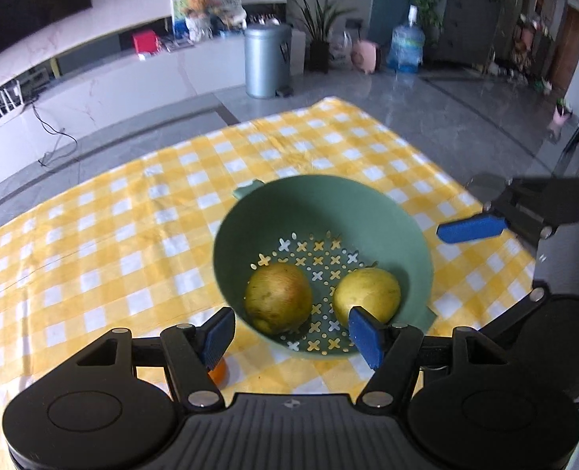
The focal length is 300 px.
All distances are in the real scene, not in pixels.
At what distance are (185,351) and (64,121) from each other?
170.3 cm

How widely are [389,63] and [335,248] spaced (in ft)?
7.78

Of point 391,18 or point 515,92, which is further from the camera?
point 515,92

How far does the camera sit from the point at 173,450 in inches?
1.62

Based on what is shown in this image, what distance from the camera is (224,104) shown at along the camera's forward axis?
1.45 m

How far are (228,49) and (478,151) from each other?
4.844 feet

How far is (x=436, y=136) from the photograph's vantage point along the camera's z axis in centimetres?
136.3

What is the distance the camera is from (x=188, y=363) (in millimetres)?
75

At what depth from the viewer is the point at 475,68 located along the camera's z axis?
251.4 centimetres

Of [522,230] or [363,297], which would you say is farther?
[363,297]

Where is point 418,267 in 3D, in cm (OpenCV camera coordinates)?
(12.4, 3.1, 26.5)

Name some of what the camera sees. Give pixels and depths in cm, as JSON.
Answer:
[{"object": "green perforated bowl", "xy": [386, 223], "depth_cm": 30.9}, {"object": "grey bin", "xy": [266, 59], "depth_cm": 133.5}, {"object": "cloth", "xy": [110, 235], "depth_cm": 35.6}, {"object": "reddish-yellow pear", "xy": [278, 298], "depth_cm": 24.7}, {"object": "plain yellow pear", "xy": [369, 293], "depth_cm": 25.2}]

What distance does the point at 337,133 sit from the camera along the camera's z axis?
523 mm

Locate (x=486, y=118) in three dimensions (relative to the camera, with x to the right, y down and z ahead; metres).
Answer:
(1.404, -0.846, 1.652)

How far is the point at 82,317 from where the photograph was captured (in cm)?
27.7

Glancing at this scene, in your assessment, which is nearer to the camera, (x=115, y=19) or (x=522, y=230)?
(x=522, y=230)

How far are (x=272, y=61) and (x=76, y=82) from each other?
1.06 m

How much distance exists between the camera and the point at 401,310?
260 mm
